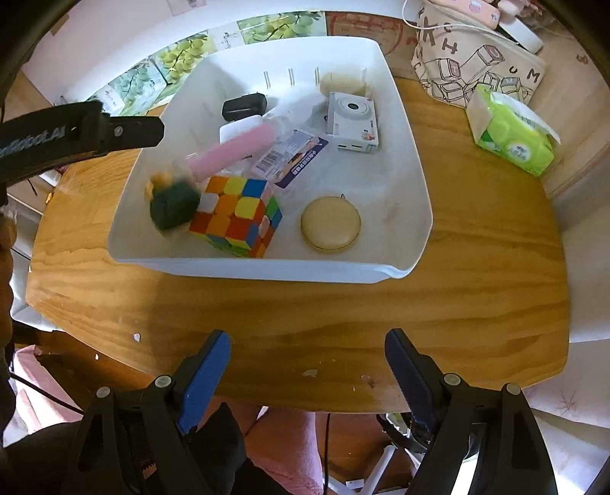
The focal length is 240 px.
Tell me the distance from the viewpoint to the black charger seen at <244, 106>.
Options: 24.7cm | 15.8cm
24.7cm
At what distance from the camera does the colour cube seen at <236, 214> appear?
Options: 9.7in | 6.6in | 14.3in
6.6in
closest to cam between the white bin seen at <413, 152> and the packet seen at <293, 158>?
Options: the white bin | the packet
the white bin
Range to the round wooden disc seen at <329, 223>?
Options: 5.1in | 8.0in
8.0in
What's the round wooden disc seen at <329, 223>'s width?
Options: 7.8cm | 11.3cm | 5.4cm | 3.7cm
5.4cm
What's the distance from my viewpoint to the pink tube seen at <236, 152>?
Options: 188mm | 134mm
188mm
